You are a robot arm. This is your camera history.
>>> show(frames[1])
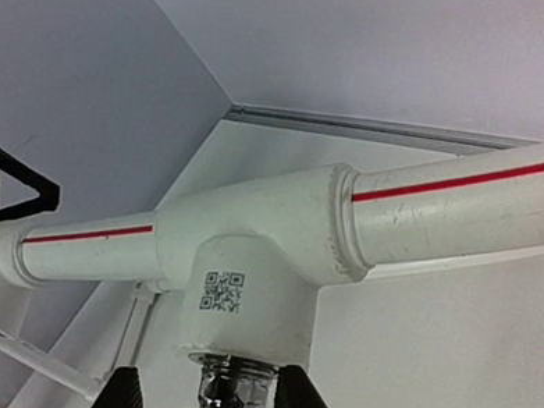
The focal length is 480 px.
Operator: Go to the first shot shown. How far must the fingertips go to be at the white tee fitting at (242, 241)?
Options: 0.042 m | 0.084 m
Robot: 0.042 m
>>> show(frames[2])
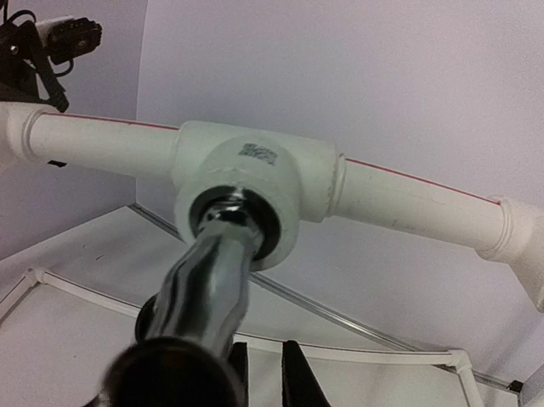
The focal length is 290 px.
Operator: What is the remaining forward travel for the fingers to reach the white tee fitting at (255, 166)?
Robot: 0.019 m.
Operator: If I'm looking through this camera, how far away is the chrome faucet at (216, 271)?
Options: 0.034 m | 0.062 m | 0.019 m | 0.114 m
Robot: 0.062 m
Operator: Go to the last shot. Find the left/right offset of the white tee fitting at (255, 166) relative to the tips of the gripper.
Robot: 0.005 m left.
